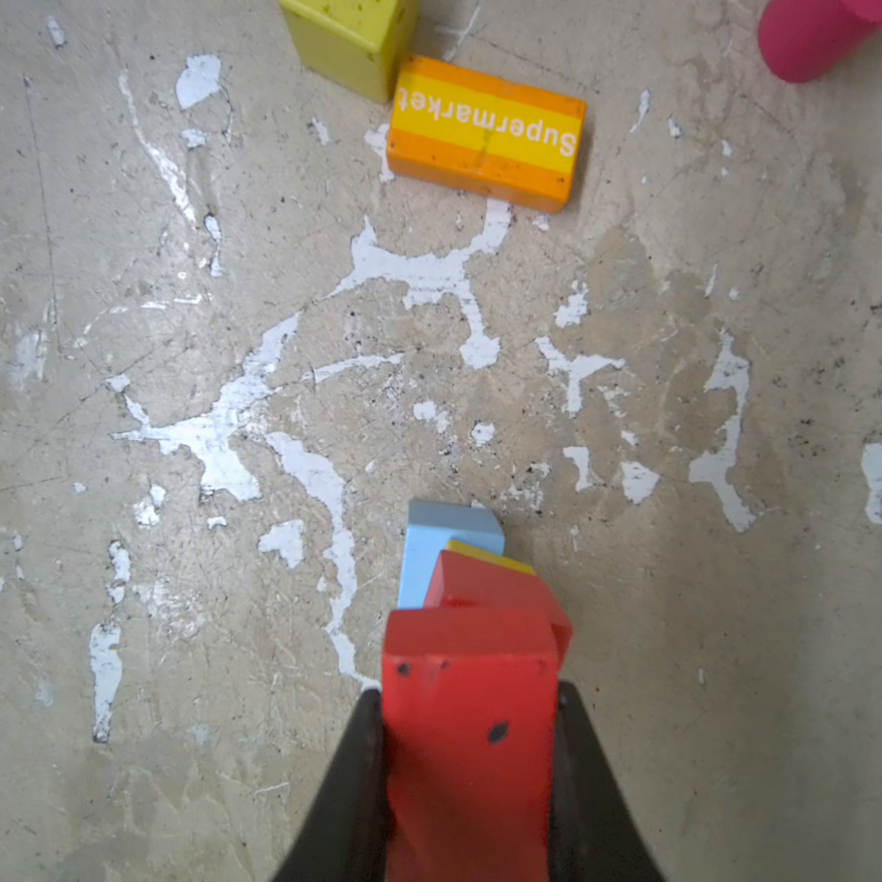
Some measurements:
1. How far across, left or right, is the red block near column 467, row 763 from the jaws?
0.003 metres to the right.
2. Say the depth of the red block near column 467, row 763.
Approximately 0.086 metres.
